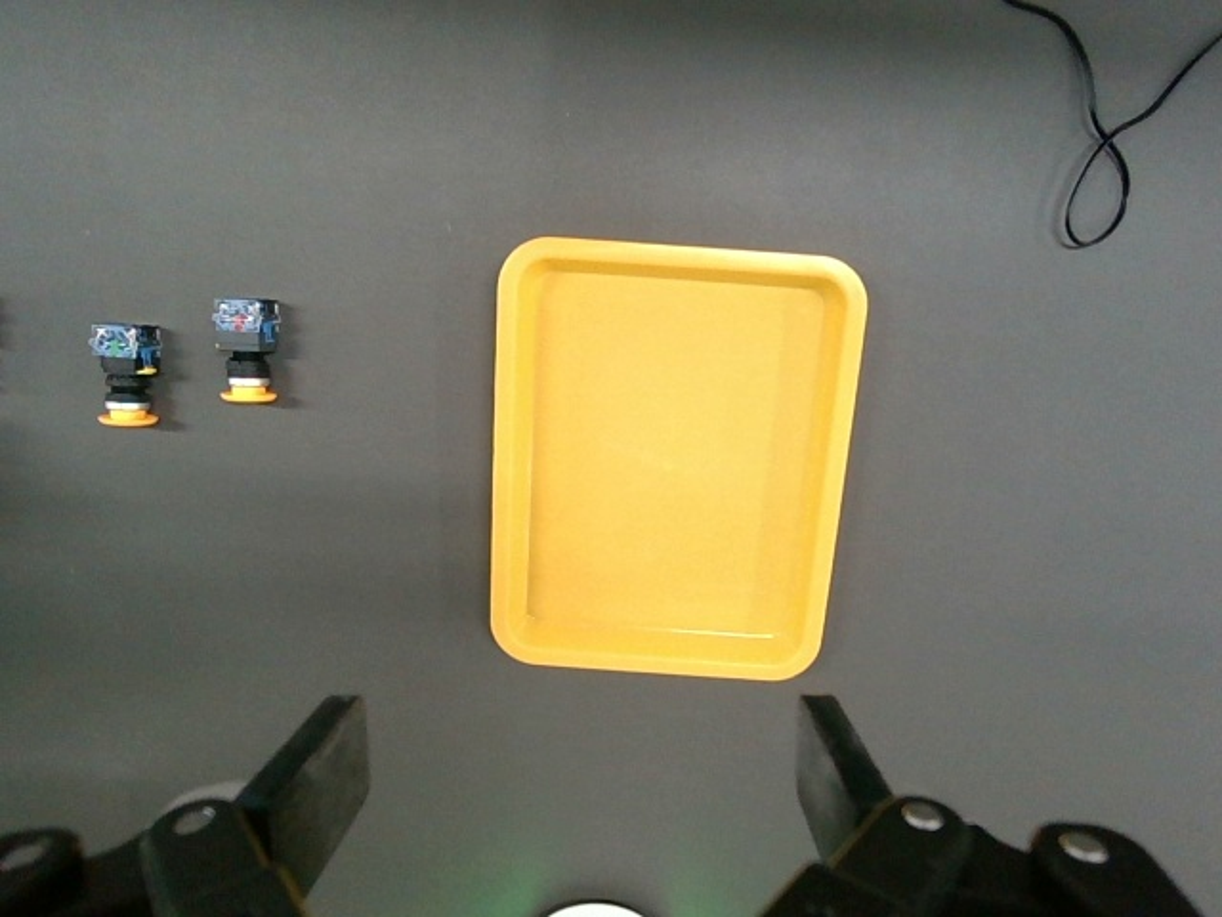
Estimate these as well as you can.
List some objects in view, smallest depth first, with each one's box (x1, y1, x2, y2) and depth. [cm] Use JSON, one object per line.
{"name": "black cable", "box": [1002, 0, 1222, 248], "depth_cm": 52.4}
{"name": "yellow plastic tray", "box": [491, 239, 867, 680], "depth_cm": 57.9}

